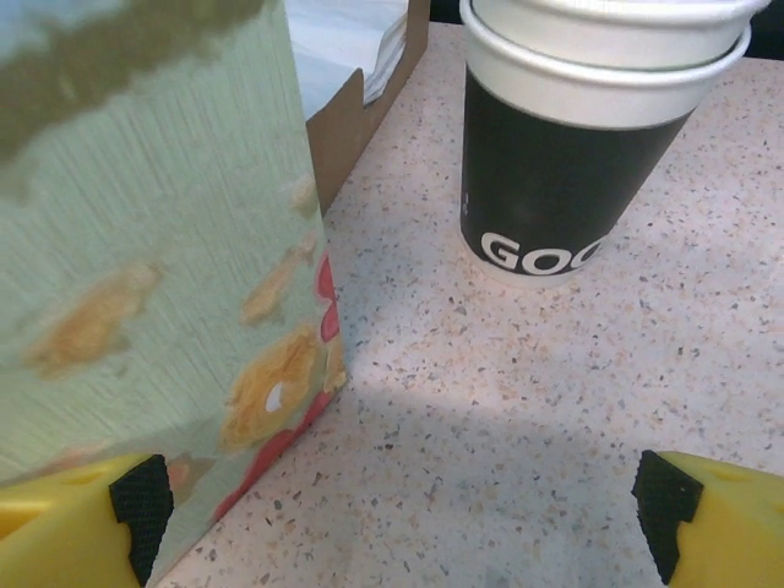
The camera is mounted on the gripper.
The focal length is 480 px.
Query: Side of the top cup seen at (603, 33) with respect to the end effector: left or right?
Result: Right.
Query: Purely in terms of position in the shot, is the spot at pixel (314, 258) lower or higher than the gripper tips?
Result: Higher.
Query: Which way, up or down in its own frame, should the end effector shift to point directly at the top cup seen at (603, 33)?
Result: Up.
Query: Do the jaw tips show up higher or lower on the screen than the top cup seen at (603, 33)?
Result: Lower.
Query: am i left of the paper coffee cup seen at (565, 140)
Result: Yes.
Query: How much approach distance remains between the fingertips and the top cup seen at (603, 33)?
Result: 7.4 cm.
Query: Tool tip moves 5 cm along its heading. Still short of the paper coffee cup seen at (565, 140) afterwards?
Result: Yes.
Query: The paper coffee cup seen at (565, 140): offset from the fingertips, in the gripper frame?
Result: 5.3 cm right, 5.0 cm up and 9.0 cm forward.
